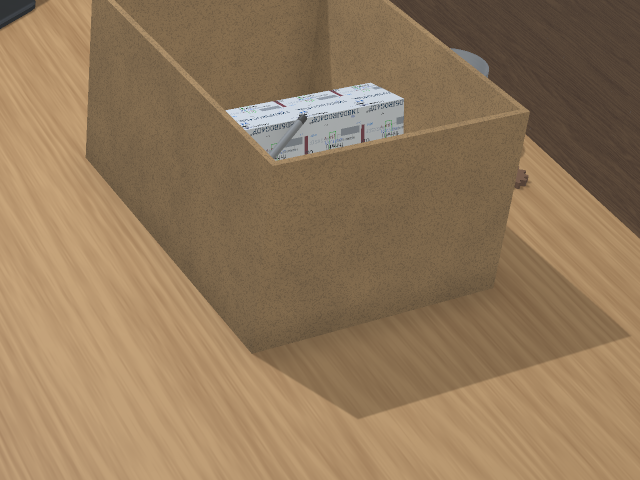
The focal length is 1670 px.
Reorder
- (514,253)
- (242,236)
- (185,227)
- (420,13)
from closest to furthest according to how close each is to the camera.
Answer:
(242,236) < (185,227) < (514,253) < (420,13)

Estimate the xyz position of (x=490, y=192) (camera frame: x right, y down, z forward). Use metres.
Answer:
(0.176, -0.049, 1.722)

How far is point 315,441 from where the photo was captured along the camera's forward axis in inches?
61.56

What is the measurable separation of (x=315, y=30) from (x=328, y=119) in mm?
300

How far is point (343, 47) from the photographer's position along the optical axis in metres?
1.959

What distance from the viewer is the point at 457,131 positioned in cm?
164.7

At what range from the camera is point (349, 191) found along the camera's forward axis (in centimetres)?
161.3

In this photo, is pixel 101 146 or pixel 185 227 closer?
pixel 185 227

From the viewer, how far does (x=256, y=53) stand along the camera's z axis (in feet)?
6.488

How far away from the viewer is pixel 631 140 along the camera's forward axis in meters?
3.970

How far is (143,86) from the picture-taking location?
1.756 m

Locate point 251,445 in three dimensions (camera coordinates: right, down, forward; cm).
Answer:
(-6.4, 19.1, 154.9)

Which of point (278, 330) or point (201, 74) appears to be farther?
point (201, 74)

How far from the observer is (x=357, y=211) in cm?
163.4

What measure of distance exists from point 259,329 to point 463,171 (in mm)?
260

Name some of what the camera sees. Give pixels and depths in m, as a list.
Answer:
- pen (288, 136): 1.695 m

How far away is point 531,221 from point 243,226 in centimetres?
44.4

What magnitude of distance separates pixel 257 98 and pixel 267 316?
17.49 inches
